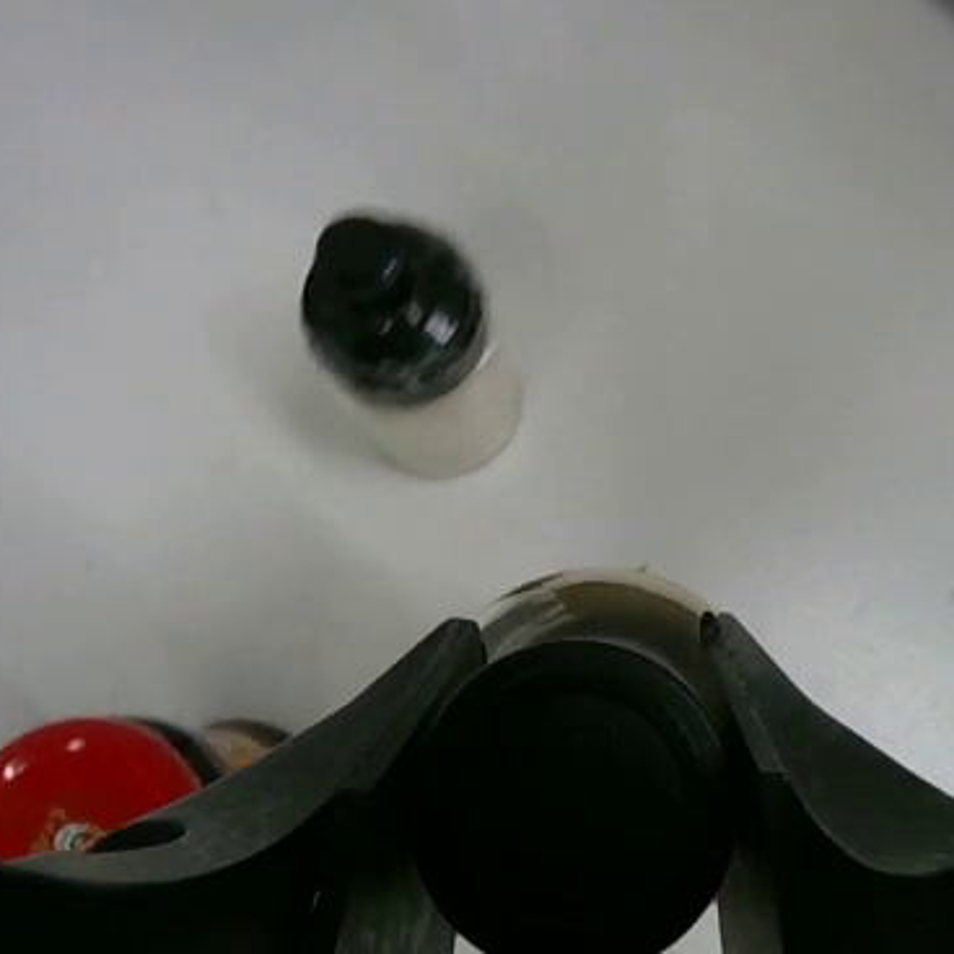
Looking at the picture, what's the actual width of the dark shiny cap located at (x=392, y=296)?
2.2 inches.

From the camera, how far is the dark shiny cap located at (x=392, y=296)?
11.9 inches.

